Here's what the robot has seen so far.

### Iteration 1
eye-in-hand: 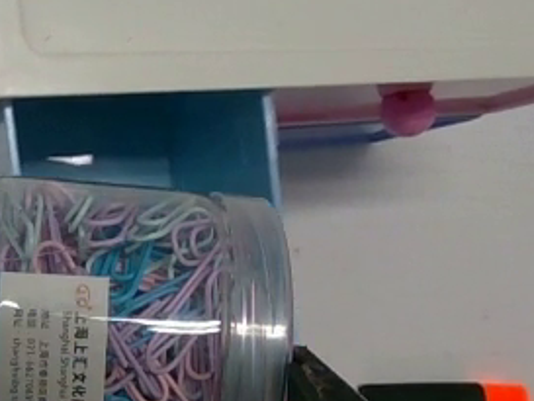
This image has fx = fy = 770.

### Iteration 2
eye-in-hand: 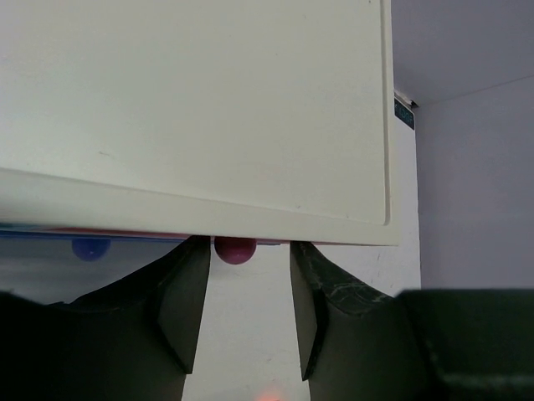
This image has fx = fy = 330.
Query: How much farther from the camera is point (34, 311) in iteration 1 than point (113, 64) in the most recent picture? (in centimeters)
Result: 4.0 cm
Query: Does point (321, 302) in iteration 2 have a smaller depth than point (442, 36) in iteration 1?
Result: yes
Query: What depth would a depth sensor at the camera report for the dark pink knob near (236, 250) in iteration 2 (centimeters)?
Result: 14.5 cm
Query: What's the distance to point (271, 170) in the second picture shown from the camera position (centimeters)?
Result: 11.5 cm
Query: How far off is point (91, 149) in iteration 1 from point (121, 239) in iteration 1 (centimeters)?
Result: 14.6 cm
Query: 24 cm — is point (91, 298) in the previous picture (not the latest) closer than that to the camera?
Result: yes
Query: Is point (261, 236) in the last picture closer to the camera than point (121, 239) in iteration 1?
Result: yes
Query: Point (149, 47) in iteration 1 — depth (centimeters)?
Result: 19.4 cm
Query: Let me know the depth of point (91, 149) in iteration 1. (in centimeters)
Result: 26.6 cm
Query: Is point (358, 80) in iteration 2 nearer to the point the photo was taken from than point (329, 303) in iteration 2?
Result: no
